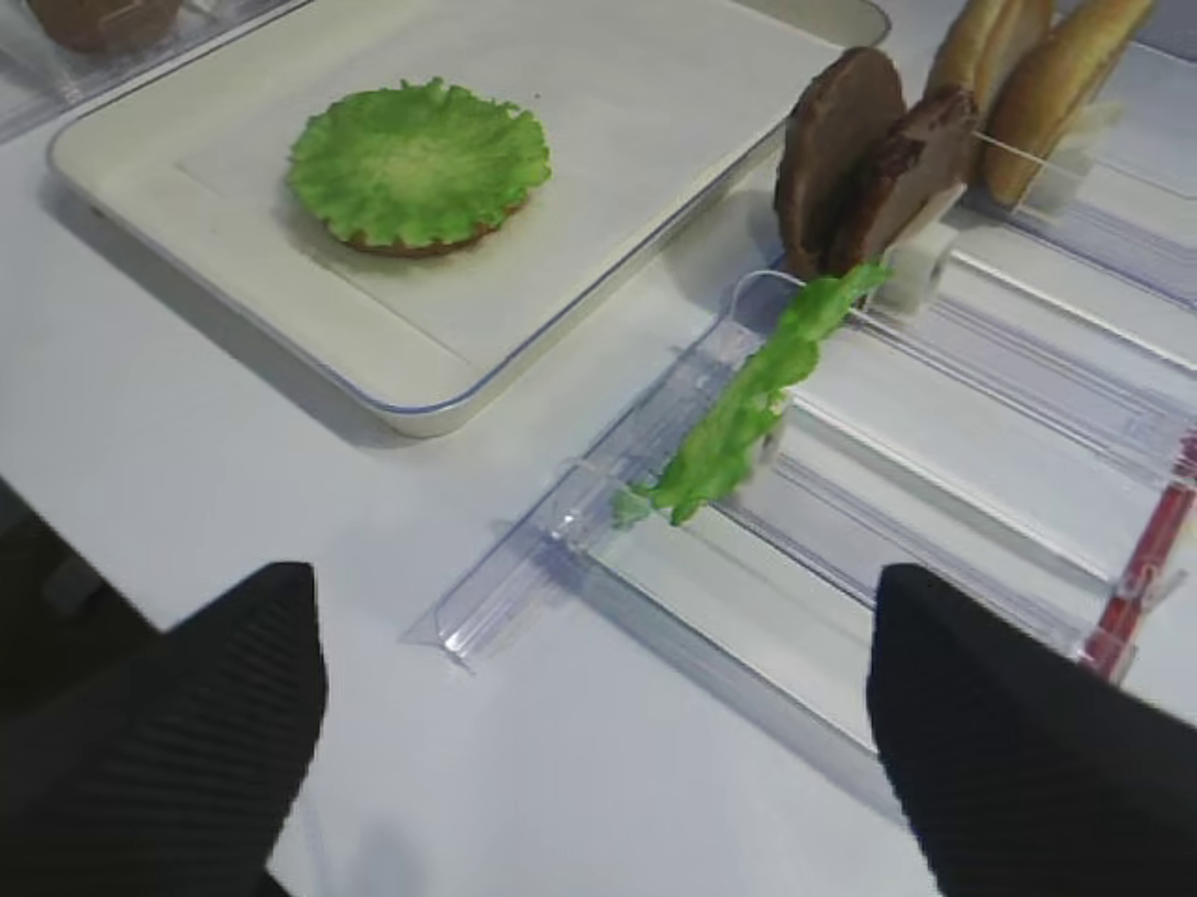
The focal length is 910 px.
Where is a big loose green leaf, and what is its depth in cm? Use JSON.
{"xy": [749, 400], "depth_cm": 25.2}
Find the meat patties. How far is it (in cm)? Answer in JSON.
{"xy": [870, 157], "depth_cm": 32.8}
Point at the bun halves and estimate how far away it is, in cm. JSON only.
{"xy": [1038, 64], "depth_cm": 37.4}
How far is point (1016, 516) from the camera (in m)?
0.334
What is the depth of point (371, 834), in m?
0.264
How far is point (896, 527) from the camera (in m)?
0.329
